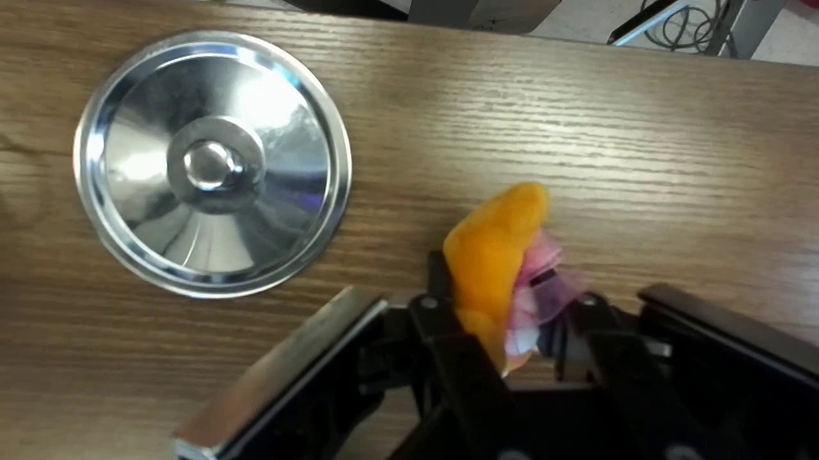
Query: What depth does the camera see the lid at in centimeters? Digits only.
Result: 17.6
Query: In the real world, how wide is the lid in centimeters? Digits only.
Result: 9.9
